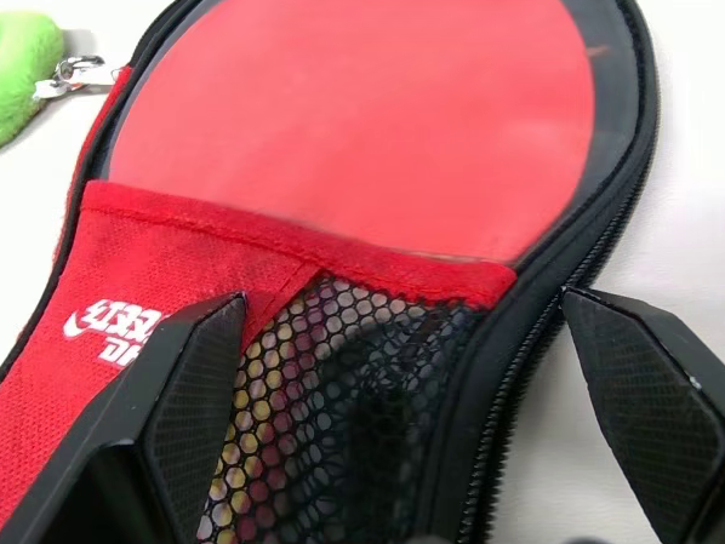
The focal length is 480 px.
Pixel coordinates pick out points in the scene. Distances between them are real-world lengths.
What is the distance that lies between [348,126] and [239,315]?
0.061 meters

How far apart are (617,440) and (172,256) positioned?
100mm

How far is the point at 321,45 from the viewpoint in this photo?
0.150 meters

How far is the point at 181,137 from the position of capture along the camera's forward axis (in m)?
0.144

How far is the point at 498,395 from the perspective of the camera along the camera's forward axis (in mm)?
99

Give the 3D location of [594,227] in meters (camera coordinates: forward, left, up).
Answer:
(0.111, -0.054, 0.010)

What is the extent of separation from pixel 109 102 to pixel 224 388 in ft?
0.432

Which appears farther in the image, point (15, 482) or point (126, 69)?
point (126, 69)

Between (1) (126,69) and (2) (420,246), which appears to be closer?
(2) (420,246)

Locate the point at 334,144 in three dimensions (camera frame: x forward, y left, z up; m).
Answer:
(0.127, 0.007, 0.034)

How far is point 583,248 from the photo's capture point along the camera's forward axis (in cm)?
11.0

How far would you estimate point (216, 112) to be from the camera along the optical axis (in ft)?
0.477

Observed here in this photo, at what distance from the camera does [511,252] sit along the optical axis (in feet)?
0.353

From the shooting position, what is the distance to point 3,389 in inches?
4.52

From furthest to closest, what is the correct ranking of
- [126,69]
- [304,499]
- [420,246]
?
[126,69]
[420,246]
[304,499]

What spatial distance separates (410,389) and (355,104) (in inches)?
3.24

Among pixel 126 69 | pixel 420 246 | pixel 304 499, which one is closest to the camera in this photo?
pixel 304 499

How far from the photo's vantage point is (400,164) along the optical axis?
12.3 centimetres

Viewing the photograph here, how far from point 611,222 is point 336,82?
84 mm

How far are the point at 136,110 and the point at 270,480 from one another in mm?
130

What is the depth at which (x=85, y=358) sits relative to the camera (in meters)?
0.111

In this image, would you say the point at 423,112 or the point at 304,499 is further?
the point at 423,112

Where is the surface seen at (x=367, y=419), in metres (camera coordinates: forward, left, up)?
(0.091, -0.001, -0.028)
